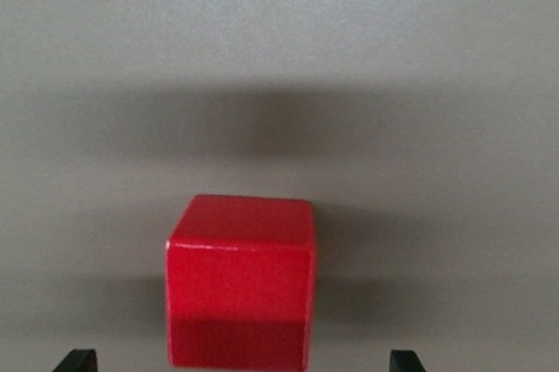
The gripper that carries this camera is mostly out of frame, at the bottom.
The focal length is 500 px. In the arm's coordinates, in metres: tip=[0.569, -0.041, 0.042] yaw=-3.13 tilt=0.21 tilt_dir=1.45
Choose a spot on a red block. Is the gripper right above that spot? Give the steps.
Red block: at (240, 280)
Where the gripper would land: (246, 345)
Error right in the image ≈ -0.002 m
Error up in the image ≈ 0.024 m
Image right, in the arm's axes = (cos(yaw), sin(yaw)) = (cos(-3.13), sin(-3.13)) = (-1.000, -0.012)
Image up, in the arm's axes = (-sin(yaw), cos(yaw)) = (0.012, -1.000)
Move = error right × image right + error up × image up = -0.002 × (-1.000, -0.012) + 0.024 × (0.012, -1.000) = (0.002, -0.024) m
Target = tip + move = (0.569, -0.041) + (0.002, -0.024) = (0.571, -0.065) m
Distance to move = √(0.002² + (-0.024)²) = 0.024 m
Lined up (within 0.02 m)? 0.024 ≥ 0.02, so no
